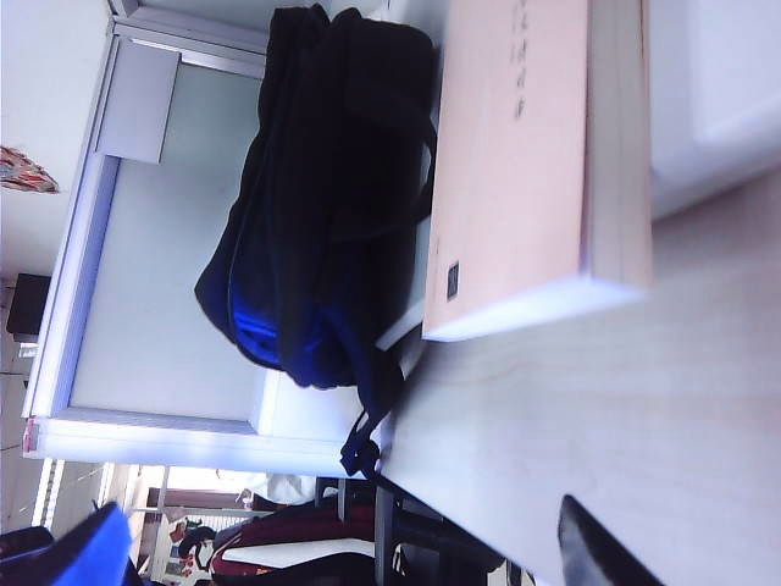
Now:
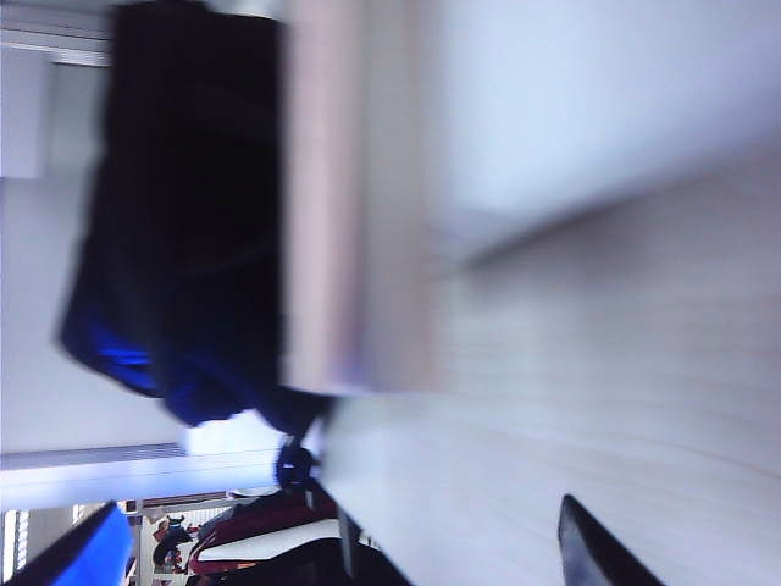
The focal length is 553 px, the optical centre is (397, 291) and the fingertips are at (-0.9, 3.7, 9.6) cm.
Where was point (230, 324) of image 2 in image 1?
[355, 291]
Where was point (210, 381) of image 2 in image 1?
[335, 339]
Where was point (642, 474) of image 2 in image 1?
out of view
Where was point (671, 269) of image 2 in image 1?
out of view
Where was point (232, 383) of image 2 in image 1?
[350, 347]
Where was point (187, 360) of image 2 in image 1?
[322, 313]
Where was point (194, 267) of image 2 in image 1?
[336, 234]
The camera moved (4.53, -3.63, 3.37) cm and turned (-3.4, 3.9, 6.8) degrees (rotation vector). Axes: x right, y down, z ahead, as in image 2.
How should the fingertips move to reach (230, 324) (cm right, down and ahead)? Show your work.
In image 1: (355, 291)
Lens distortion: small
With the camera's turn undone = (355, 291) rotated by (3.4, -3.9, -6.8) degrees = (315, 265)
Disparity in x = 315 - 230 = 85 px
Pixels from centre = 315 - 397 = -82 px
Depth = (focal length × move right - pixels from centre × move ahead) / disparity = (553 × 4.53 - (-82) × 3.37) / 85 = (2505.09 - (-276.34)) / 85 = 2781.43 / 85 = 32.7 cm
Right of the camera = (x - centre x) × depth / focal length = (230 - 397) × 32.7 / 553 = -9.9 cm
Down from the camera = (y - centre y) × depth / focal length = (324 - 291) × 32.7 / 553 = 2.0 cm
From the fingertips = (right, down, depth) - fingertips = (-9.9, 2.0, 32.7) - (-0.9, 3.7, 9.6) = (-9.0, -1.7, 23.1) cm
Between the fingers? no
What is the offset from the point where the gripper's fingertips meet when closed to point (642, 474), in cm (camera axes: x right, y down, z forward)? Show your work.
In image 1: out of view, so can't triangulate
Estimated depth ≈ 14.1 cm
Right of the camera = (x - centre x) × depth / focal length = (642 - 397) × 14.1 / 553 = 6.2 cm
Down from the camera = (y - centre y) × depth / focal length = (474 - 291) × 14.1 / 553 = 4.7 cm
From the fingertips = (right, down, depth) - fingertips = (6.2, 4.7, 14.1) - (-0.9, 3.7, 9.6) = (7.1, 1.0, 4.5) cm
Between the fingers? no
